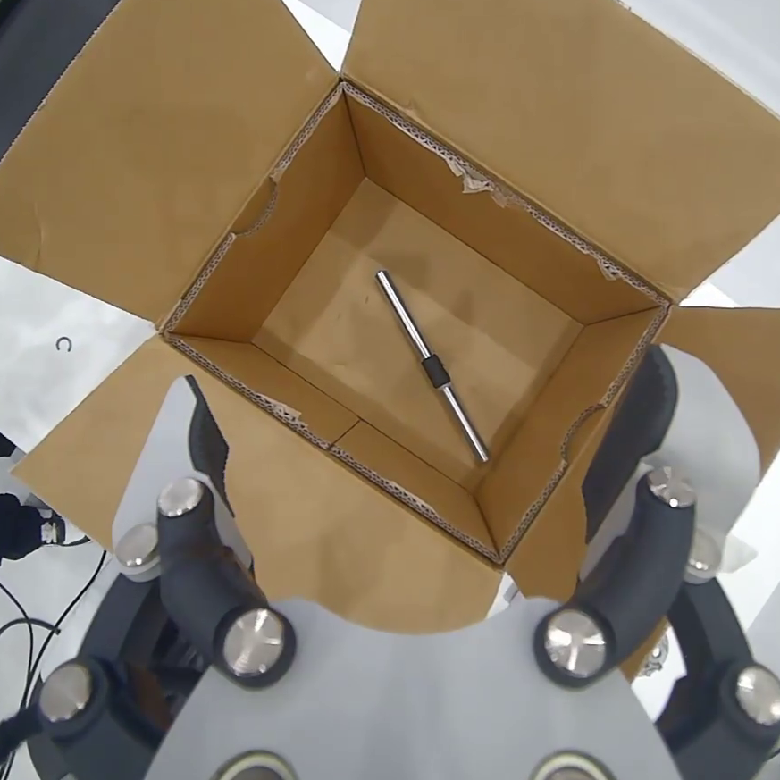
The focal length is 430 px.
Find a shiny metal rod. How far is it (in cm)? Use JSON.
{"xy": [430, 360], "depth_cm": 44.2}
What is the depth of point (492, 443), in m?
0.456
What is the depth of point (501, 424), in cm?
45.8
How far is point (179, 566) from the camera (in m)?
0.068
